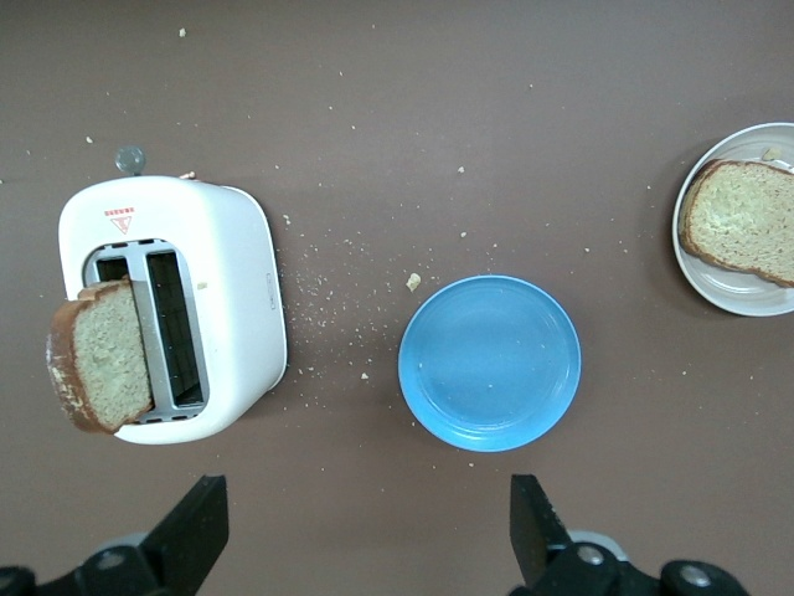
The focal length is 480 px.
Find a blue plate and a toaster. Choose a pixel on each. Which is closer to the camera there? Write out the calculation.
Blue plate: pixel (489, 365), depth ≈ 54.4 cm
Toaster: pixel (191, 242), depth ≈ 37.7 cm
Depths: 37.7 < 54.4
Closer: toaster
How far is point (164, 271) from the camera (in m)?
0.396
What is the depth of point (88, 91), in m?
0.518
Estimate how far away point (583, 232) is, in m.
0.526
